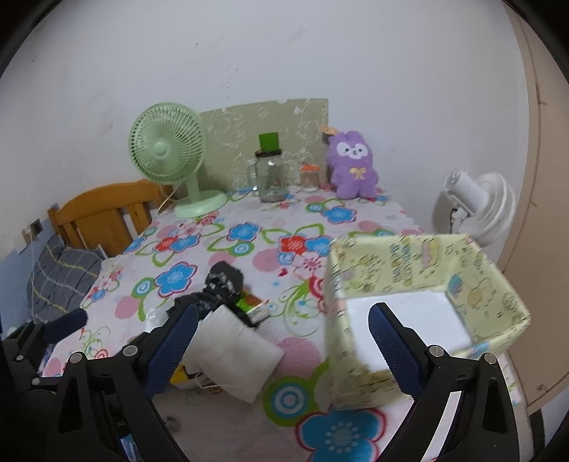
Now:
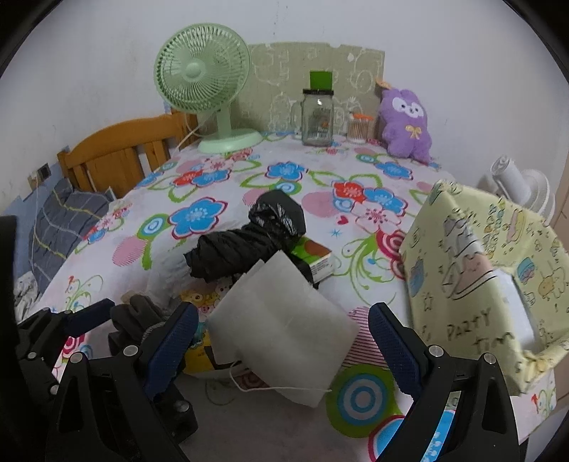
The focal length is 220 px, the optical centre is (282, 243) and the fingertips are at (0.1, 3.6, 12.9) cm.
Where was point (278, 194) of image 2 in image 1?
[223, 265]
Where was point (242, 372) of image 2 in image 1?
[205, 381]
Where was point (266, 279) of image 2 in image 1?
[213, 322]
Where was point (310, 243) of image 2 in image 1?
[249, 296]
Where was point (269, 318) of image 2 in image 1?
[214, 345]
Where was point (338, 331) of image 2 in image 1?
[263, 354]
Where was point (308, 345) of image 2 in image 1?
[241, 362]
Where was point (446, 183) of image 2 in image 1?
[339, 241]
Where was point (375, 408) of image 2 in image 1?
[298, 406]
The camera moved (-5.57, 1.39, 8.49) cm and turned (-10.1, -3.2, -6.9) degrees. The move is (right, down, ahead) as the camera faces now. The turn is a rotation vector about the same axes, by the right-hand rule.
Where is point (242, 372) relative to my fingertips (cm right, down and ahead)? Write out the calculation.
In image 1: (205, 381)
Lens distortion: too large to triangulate
Depth ≈ 12.4 cm
Right of the camera ≈ -2.7 cm
Down from the camera ≈ 8.4 cm
From the fingertips = (right, down, depth) − fingertips = (-2.7, 8.4, 12.4) − (0.1, 3.6, 12.9) = (-2.8, 4.8, -0.5) cm
Would closing now pinch that exact spot? no
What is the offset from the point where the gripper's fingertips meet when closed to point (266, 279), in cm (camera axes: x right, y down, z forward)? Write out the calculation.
In image 1: (213, 322)
Lens distortion: too large to triangulate
Depth ≈ 13.4 cm
Right of the camera = (x − centre x) × depth / focal length = (266 − 282) × 13.4 / 220 = -1.0 cm
Down from the camera = (y − centre y) × depth / focal length = (279 − 243) × 13.4 / 220 = 2.2 cm
From the fingertips = (right, down, depth) − fingertips = (-1.0, 2.2, 13.4) − (0.1, 3.6, 12.9) = (-1.1, -1.4, 0.5) cm
Would closing now pinch that exact spot? maybe
